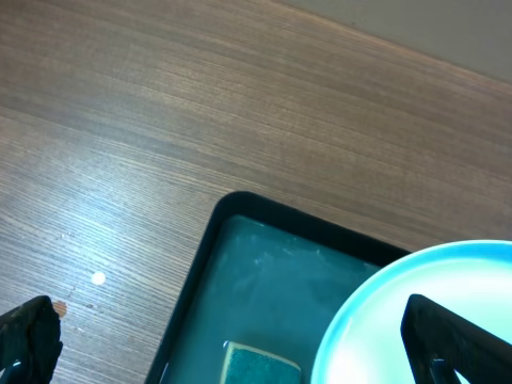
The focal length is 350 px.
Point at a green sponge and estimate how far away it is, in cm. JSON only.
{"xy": [253, 367], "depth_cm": 25.1}
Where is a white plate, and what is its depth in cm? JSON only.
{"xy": [499, 282], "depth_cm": 19.4}
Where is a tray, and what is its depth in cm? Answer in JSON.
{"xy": [281, 262], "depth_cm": 30.9}
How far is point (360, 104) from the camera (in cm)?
38.5
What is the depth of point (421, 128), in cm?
38.0
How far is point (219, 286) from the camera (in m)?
0.298
